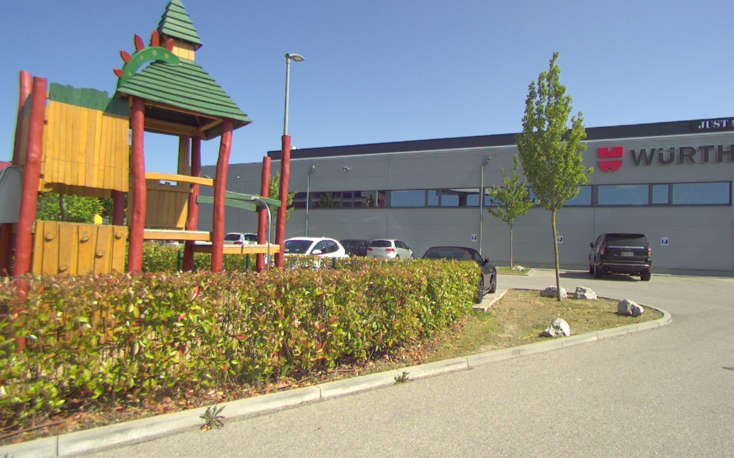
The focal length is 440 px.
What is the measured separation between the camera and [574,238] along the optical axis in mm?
24069

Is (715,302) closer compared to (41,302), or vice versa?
(41,302)

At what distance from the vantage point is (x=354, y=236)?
29.2 m

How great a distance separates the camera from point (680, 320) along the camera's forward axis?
27.5ft

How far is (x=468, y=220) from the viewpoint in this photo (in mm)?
26419

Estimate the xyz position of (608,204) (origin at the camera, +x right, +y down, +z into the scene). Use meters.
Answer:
(12.96, -1.27, 23.48)

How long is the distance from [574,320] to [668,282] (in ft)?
33.4

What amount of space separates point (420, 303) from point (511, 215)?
70.2 ft

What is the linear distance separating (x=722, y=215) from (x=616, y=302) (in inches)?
689

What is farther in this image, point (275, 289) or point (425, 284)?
point (425, 284)

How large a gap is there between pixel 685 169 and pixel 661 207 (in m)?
2.10

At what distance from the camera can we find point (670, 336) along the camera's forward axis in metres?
6.94

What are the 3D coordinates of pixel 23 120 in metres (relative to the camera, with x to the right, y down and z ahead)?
(-4.19, -1.27, 5.35)

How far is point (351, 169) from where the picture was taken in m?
29.6

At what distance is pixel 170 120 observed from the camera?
7.61m

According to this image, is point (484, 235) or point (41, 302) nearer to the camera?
point (41, 302)

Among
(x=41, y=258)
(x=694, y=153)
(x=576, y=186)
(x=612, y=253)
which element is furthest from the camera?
(x=694, y=153)

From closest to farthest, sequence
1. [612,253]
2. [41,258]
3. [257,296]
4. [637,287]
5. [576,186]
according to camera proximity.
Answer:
[257,296]
[41,258]
[576,186]
[637,287]
[612,253]

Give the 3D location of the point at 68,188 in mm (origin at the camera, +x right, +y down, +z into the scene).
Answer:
(-4597, -592, 6743)

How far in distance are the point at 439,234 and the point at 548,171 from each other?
16703mm

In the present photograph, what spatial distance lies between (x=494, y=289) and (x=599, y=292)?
8.97ft

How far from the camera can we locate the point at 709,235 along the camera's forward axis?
21.7 m

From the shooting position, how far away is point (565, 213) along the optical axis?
79.7ft
